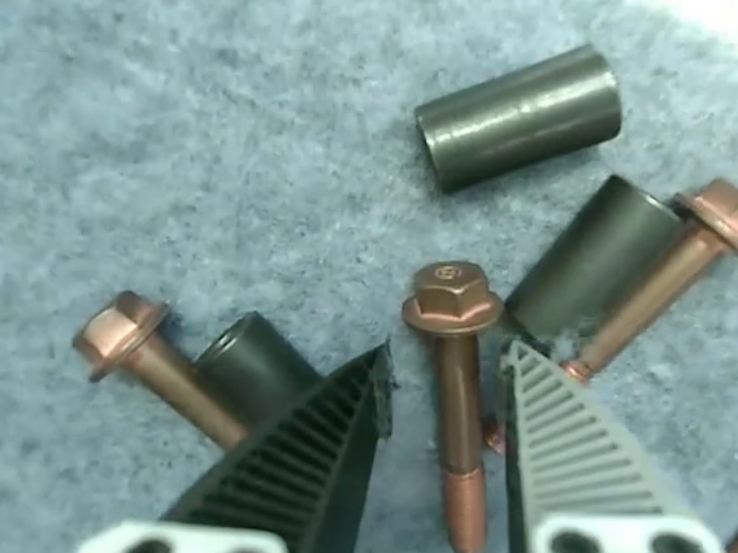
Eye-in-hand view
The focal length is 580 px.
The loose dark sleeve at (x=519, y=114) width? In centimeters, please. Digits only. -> 1.7
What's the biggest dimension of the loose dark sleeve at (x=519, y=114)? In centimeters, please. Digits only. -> 3.6
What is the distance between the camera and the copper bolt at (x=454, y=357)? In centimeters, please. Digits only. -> 12.3
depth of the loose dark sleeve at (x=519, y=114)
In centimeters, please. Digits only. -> 10.6
